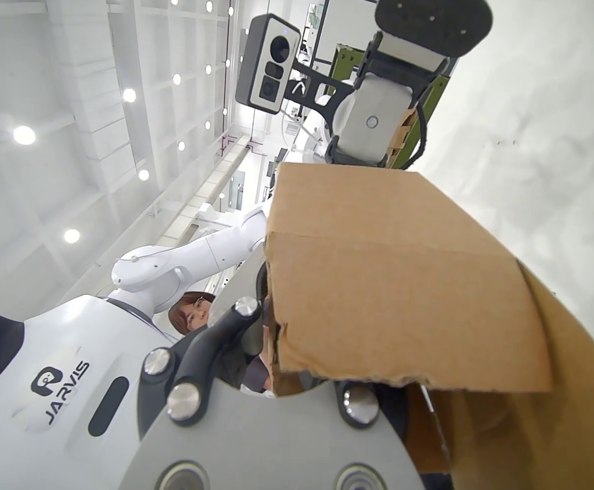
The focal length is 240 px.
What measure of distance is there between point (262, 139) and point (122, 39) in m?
3.733

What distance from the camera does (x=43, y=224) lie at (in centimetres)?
331.2

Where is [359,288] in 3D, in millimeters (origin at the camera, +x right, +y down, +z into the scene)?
(16, 12, 65)

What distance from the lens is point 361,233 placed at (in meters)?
0.078

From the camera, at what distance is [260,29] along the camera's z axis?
0.166 m

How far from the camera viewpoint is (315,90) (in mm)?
233

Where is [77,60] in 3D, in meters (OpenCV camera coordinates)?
(-3.411, -2.880, 3.097)

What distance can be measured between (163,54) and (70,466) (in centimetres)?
627.0

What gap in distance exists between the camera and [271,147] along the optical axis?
6.556 metres

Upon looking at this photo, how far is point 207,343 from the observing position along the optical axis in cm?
7.0

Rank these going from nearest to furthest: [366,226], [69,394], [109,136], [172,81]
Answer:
[366,226] < [69,394] < [109,136] < [172,81]

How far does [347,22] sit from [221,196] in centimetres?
570.1

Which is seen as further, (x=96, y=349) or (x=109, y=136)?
(x=109, y=136)

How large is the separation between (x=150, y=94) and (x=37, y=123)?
2005 millimetres

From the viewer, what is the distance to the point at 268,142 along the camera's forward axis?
6.609 m

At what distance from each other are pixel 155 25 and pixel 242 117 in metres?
3.060

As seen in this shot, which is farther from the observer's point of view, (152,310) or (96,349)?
(152,310)

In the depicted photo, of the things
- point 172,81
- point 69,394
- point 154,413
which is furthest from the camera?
point 172,81

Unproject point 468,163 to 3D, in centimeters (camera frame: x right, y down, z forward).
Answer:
(23.0, -10.9, 31.6)

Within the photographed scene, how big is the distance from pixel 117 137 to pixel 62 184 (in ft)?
4.155

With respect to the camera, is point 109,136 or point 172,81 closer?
point 109,136

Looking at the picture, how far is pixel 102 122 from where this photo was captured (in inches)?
147.00

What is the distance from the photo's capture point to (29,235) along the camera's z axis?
310.0 cm
